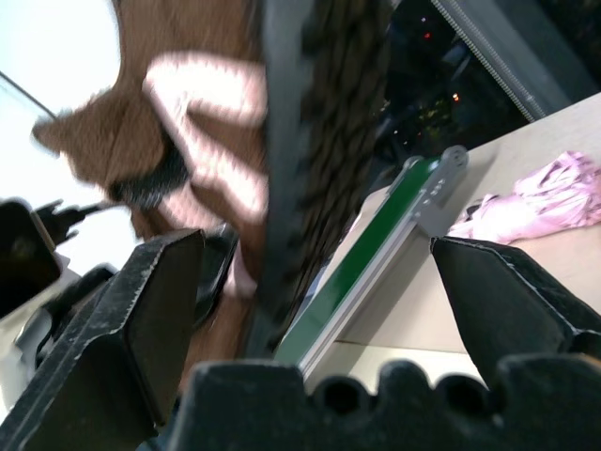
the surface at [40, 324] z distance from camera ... 13.0 cm
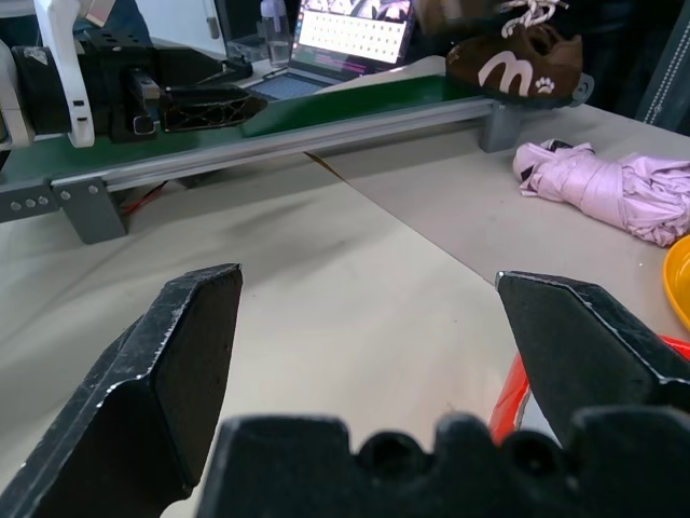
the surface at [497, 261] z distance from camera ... 37.2 cm
